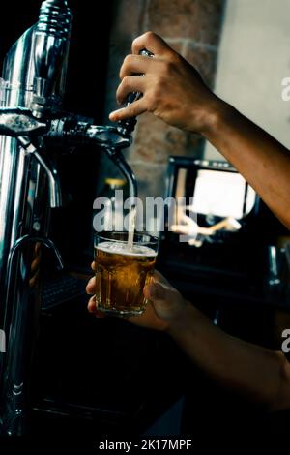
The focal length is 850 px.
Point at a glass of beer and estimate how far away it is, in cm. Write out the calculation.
Position in the image: (123, 271)
Endpoints: (117, 314), (127, 232)
Apparent size = sqrt((127 - 117)^2 + (314 - 232)^2) = 83 px
Physical size: about 11.6 cm
Distance = focal length * physical size / apparent size = 850 * 11.6 / 83 = 118.8 cm
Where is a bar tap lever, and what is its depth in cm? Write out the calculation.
Position in the image: (132, 99)
Endpoints: (127, 131), (146, 49)
Apparent size = sqrt((146 - 127)^2 + (131 - 49)^2) = 84 px
Physical size: about 11.0 cm
Distance = focal length * physical size / apparent size = 850 * 11.0 / 84 = 111.3 cm
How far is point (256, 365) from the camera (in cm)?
158.2
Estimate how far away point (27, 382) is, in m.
1.142
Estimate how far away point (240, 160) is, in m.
1.180
